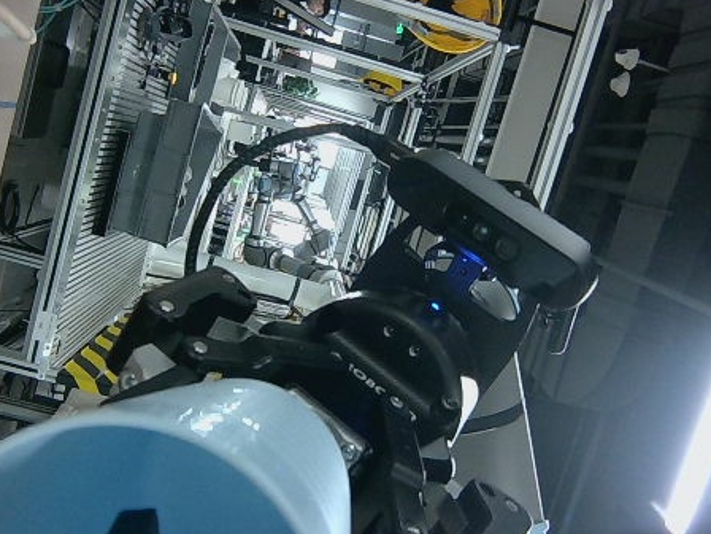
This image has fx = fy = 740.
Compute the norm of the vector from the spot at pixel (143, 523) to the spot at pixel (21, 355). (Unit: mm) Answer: roughly 1954 mm
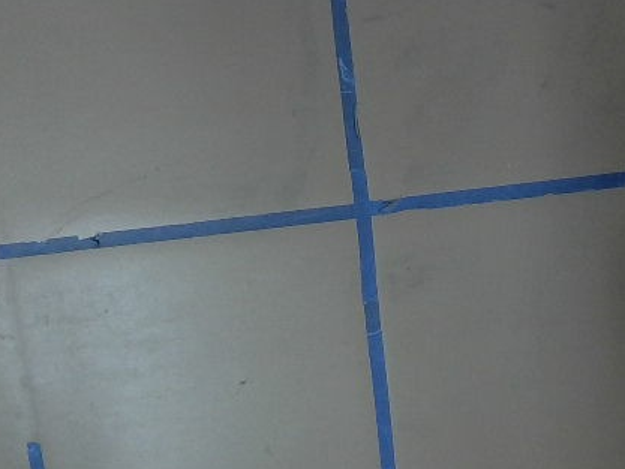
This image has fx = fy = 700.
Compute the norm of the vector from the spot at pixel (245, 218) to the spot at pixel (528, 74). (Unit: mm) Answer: roughly 205 mm
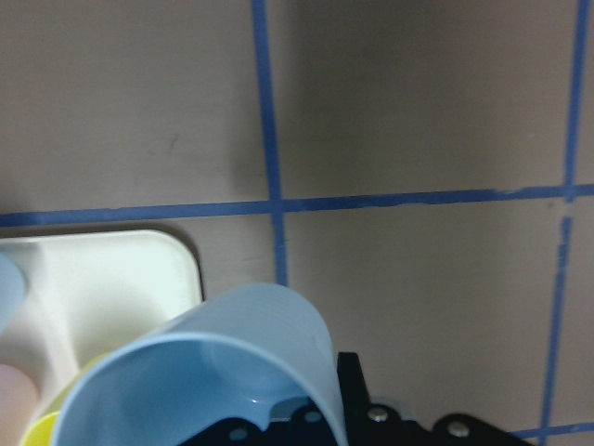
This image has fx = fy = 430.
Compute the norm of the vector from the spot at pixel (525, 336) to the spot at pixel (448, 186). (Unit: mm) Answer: roughly 162 mm
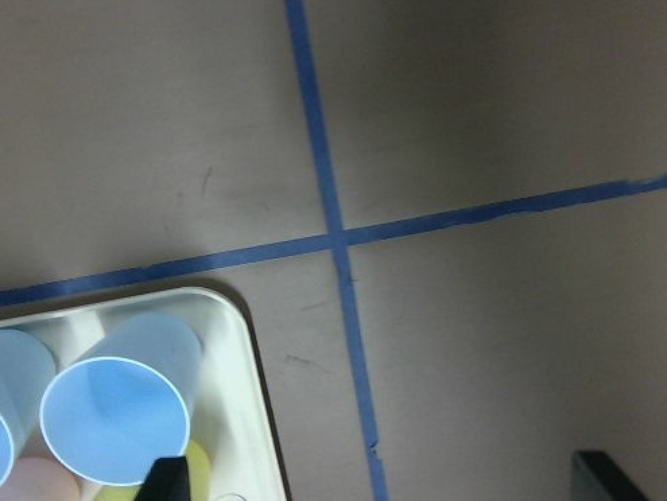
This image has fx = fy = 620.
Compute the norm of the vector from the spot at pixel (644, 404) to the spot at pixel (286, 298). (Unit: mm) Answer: roughly 252 mm
